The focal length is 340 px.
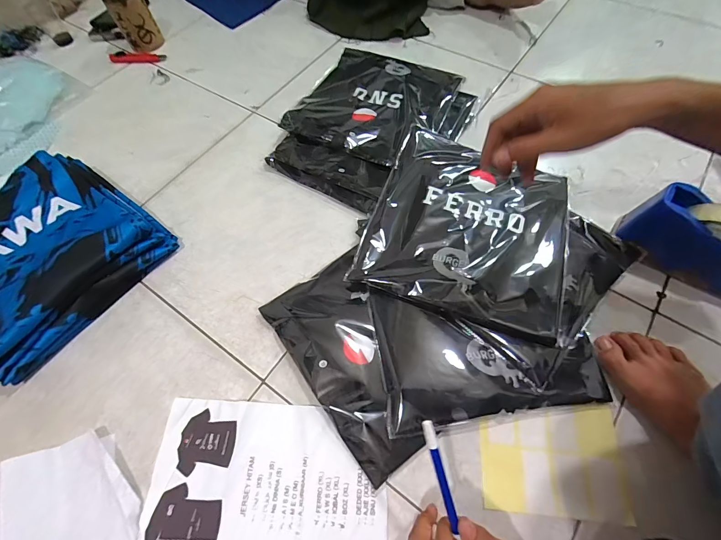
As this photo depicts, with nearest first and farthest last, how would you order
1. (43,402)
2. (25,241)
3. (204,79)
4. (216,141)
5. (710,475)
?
(710,475)
(43,402)
(25,241)
(216,141)
(204,79)

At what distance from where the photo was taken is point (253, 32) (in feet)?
2.742

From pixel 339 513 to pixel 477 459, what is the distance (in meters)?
0.176

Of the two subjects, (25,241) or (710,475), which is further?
(25,241)

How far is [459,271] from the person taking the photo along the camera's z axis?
0.490 metres

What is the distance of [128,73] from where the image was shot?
83.0 centimetres

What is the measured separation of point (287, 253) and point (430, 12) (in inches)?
29.18

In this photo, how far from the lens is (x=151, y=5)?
940 mm

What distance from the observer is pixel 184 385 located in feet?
1.565

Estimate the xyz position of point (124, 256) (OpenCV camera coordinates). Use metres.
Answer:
(-0.353, -0.020, 0.515)

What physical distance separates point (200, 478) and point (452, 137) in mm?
672

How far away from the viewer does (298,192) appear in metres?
0.630

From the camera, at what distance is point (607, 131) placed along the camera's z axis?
12.16 inches

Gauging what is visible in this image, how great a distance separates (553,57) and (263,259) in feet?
3.531

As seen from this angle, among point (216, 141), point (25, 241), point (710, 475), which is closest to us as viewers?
point (710, 475)

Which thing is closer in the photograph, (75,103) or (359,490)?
(359,490)

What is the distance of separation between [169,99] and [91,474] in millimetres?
735

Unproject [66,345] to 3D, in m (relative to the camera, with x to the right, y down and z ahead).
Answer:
(-0.433, 0.111, 0.508)

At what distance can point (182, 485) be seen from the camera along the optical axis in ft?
1.349

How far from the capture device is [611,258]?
0.518 meters

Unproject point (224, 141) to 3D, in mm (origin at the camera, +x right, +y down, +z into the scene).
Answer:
(-278, -264, 706)

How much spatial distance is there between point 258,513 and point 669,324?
23.63 inches

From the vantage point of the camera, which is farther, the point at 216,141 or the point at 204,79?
the point at 204,79
